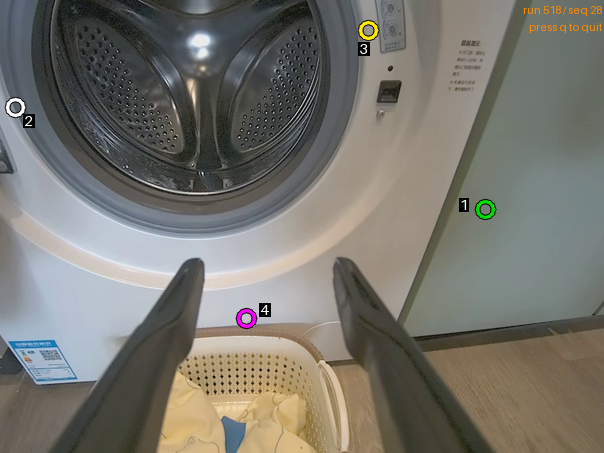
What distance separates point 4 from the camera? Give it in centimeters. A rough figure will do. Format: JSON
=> {"estimate_cm": 50}
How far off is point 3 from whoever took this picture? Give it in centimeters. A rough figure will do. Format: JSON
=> {"estimate_cm": 31}
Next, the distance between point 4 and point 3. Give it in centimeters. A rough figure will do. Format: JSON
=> {"estimate_cm": 40}
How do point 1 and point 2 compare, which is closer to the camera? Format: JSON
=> {"estimate": "point 2"}
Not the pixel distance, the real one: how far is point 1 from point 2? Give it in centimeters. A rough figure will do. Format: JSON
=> {"estimate_cm": 54}
